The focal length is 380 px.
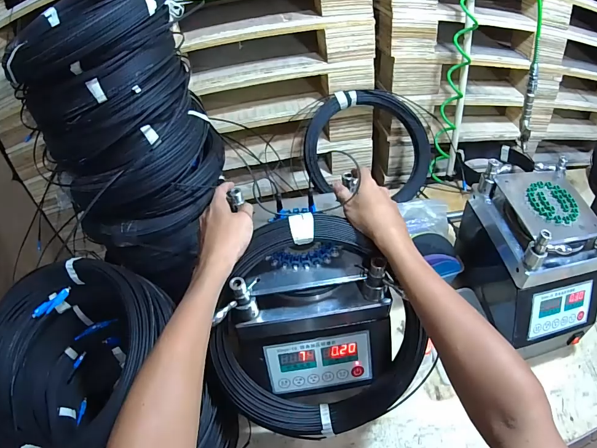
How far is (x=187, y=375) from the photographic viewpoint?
1.040ft

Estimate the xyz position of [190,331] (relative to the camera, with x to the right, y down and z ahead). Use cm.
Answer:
(-10.7, 10.3, 34.9)

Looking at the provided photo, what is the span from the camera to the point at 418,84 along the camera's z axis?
0.90 meters

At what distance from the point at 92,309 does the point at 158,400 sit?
1.075 ft

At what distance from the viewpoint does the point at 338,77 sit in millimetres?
885

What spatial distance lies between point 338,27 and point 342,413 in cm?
78.9

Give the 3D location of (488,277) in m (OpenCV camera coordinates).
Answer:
(0.353, 0.094, 0.634)

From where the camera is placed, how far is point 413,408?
1.946 ft

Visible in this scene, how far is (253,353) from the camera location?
51.1cm

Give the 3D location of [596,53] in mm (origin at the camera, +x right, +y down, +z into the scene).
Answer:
(1056, -648, 931)

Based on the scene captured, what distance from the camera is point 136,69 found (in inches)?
21.16

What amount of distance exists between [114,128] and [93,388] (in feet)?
1.48

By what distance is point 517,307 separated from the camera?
0.53m

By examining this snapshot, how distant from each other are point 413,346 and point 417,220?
12.63 inches

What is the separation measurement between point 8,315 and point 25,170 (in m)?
0.67

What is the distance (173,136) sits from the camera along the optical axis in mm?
647

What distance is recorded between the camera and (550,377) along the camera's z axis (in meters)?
0.59
